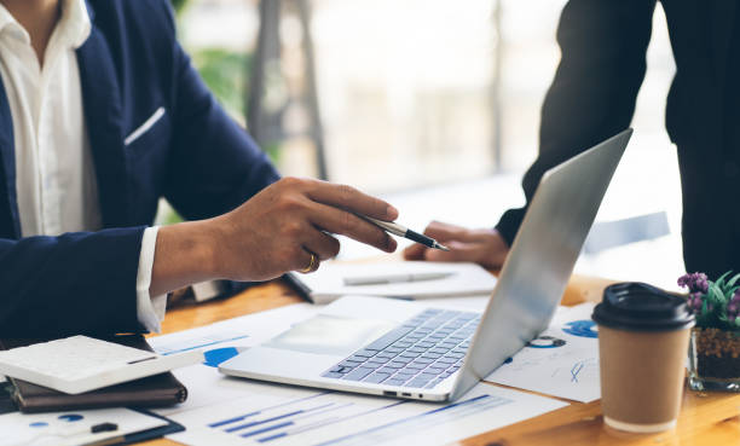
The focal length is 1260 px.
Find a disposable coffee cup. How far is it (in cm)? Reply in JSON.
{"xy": [642, 357], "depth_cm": 111.5}
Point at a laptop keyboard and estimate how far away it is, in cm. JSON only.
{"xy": [412, 351], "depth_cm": 132.7}
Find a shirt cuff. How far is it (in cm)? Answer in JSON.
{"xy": [143, 283], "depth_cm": 136.2}
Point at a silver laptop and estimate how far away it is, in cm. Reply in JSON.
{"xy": [440, 332], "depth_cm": 139.9}
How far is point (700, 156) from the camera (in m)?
1.618
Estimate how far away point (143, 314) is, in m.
1.375
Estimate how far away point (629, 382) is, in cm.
112.5
